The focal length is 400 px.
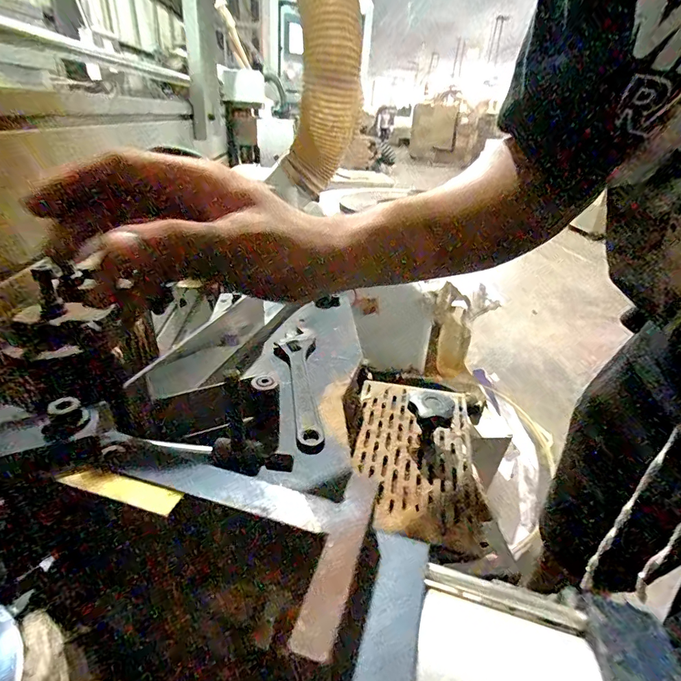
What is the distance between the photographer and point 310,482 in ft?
0.989

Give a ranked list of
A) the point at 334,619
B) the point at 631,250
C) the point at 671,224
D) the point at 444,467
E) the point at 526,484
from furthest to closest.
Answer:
the point at 526,484, the point at 444,467, the point at 631,250, the point at 671,224, the point at 334,619

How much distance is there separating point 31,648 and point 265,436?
7.64 inches

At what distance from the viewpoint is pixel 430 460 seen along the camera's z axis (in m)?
0.414

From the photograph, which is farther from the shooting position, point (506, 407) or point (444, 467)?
point (506, 407)

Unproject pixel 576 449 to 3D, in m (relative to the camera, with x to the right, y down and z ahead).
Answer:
(0.357, 0.166, 0.614)

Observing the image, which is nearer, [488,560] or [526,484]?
[488,560]

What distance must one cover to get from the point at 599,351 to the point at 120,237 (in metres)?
2.396

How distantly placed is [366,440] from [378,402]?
0.219 ft

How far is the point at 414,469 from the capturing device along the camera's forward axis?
40.4cm

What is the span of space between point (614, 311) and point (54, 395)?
270.5cm

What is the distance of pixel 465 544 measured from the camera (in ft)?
1.116

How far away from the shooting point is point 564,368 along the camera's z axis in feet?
6.904

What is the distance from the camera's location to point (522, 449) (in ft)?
3.057

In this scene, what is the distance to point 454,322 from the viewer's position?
3.194ft

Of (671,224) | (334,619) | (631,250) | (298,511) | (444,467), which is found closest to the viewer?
(334,619)

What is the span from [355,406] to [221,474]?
0.313 m

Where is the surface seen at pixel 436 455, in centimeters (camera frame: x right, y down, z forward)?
(9.9, 11.9, 42.0)

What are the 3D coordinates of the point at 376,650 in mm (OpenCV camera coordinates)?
(13, 115, 150)

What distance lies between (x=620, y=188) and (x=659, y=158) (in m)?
0.031

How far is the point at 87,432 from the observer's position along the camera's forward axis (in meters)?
0.184

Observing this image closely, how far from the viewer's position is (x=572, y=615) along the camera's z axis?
0.563 ft
